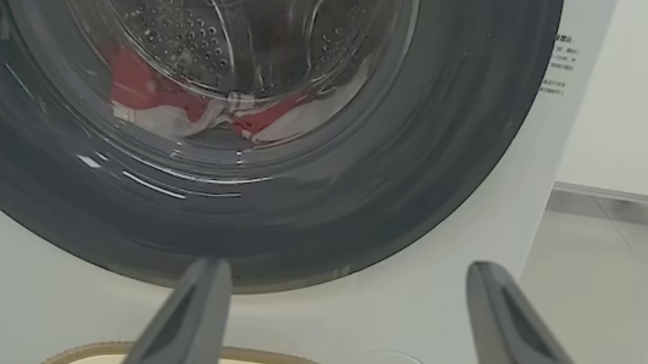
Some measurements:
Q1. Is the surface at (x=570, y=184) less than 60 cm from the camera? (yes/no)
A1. no

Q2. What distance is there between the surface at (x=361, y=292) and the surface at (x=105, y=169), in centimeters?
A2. 25.3

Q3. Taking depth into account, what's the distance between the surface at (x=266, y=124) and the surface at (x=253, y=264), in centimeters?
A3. 13.7

